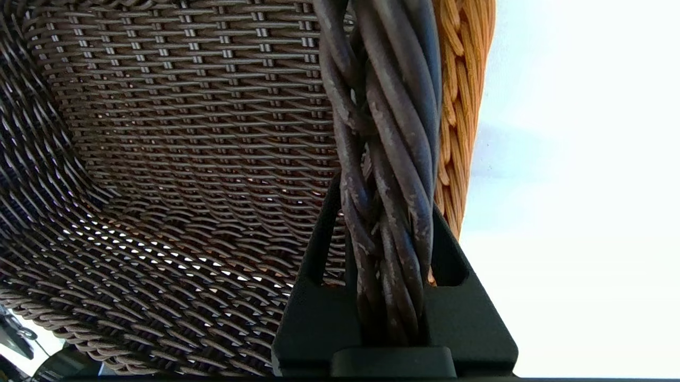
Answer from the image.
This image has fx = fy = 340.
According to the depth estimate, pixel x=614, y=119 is 20.9 centimetres from the camera.
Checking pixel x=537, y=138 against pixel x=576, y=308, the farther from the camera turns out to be pixel x=576, y=308.
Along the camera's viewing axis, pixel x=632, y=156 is 21.3 centimetres out.
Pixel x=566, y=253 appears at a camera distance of 25.7 centimetres.
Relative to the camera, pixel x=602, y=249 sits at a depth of 24.5 centimetres.
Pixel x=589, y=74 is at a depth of 20.4 centimetres.
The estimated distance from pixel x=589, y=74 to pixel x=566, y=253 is 13.0 centimetres.
